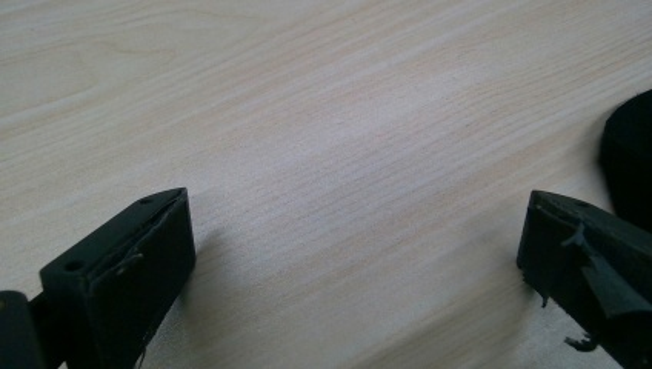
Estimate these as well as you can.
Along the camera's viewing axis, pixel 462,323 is 90 mm out.
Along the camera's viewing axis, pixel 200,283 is 95 mm out.
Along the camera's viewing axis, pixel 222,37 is 138 mm out.
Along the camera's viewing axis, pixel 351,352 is 87 mm out.
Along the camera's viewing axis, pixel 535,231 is 79 mm out.
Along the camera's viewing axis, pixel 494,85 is 126 mm out.
